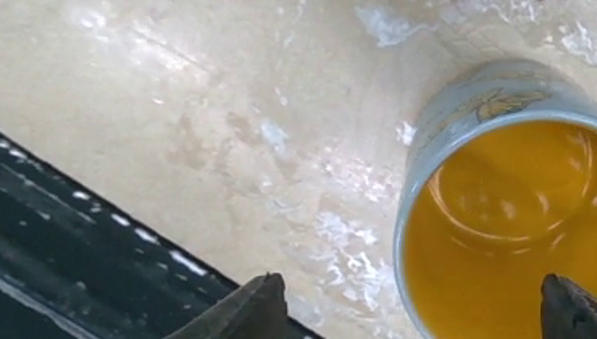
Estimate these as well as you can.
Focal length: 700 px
Prompt: The mottled beige desk at pixel <125, 52> is how far from the camera? A rough figure will do. Answer "none" if you can't see it.
Response: In camera coordinates, the mottled beige desk at pixel <125, 52> has a depth of 13 in.

Prompt: Locate the blue mug and estimate the distance from the camera (inches). Answer "none" if you can't see it.
Response: <534, 238>, 11 in

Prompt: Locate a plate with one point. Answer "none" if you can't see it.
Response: none

